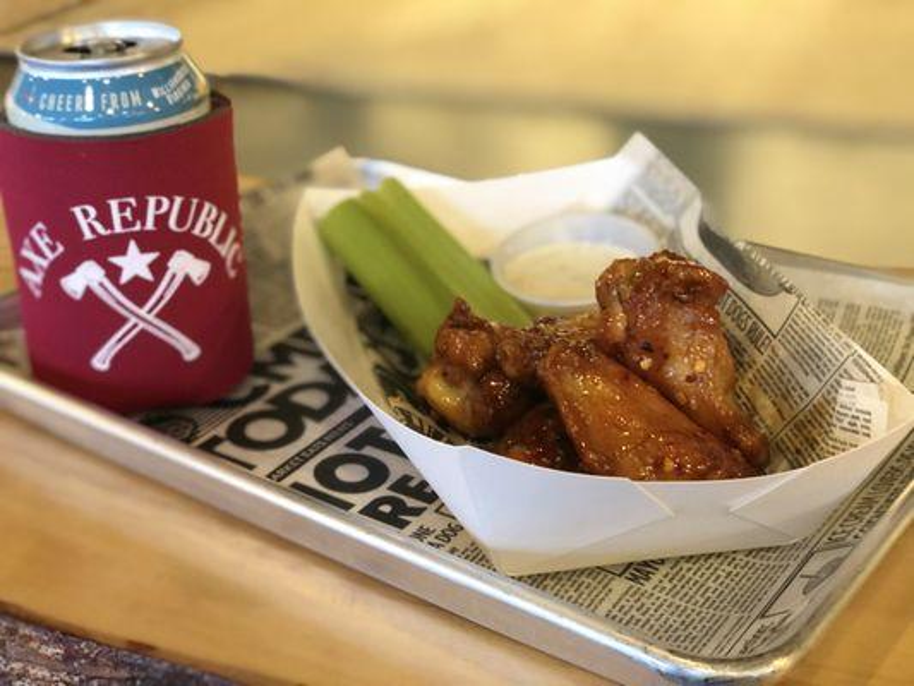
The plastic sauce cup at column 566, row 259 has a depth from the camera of 710 millimeters.
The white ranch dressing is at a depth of 704 millimeters.
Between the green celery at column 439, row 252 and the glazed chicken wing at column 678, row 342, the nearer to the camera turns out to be the glazed chicken wing.
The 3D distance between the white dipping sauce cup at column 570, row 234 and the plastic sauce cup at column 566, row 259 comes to 14 millimeters.
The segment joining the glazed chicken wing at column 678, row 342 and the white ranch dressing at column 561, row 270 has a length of 129 millimeters.
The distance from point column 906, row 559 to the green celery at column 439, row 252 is 225 millimeters.
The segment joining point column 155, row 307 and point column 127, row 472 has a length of 59 millimeters.
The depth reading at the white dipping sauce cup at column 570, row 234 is 718 millimeters.
